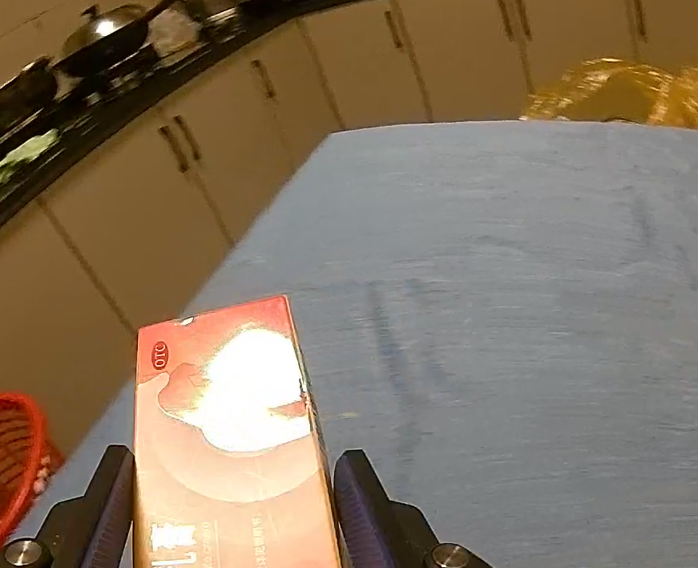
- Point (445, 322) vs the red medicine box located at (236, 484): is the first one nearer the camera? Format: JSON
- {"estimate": false}
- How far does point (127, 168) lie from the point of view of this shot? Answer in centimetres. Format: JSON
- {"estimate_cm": 98.3}
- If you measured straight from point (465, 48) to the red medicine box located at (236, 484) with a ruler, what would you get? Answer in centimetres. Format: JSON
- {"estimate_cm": 157.1}
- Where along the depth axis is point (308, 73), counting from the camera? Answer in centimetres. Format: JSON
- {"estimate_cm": 158.8}
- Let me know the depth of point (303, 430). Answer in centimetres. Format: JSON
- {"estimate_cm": 11.1}
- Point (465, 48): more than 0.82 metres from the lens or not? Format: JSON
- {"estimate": true}
